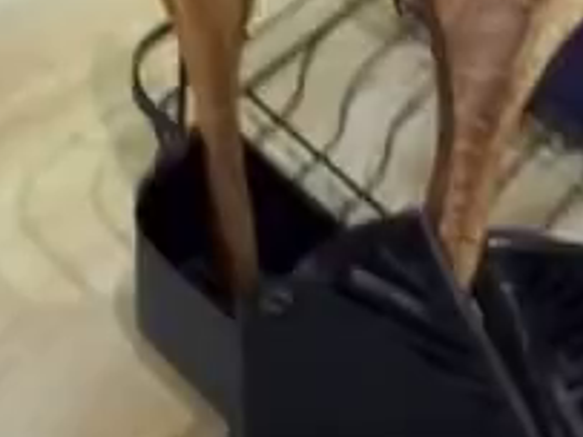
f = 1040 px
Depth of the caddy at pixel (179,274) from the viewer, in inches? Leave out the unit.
13
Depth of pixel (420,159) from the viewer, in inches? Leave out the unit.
21
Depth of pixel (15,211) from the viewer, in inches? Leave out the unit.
18
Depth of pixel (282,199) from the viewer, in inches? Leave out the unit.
14
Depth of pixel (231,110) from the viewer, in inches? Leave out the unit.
13
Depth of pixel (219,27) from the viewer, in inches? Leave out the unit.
13
